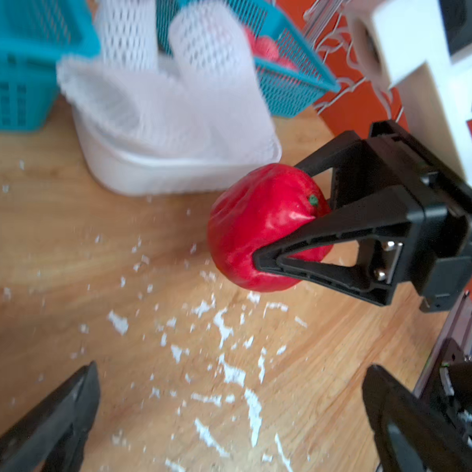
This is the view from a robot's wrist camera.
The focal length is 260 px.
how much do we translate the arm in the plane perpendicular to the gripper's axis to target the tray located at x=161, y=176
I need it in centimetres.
left: 7.0 cm / up: 1.4 cm

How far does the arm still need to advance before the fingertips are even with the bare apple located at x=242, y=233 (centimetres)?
8.9 cm

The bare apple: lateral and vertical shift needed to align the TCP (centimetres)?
right: 0.6 cm / up: 0.9 cm

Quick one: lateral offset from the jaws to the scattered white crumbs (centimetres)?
left: 0.5 cm

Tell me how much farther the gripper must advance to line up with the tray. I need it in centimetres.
18.9 cm

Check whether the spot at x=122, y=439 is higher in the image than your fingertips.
no

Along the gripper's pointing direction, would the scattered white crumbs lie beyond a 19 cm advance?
no

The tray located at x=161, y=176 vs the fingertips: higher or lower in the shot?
higher

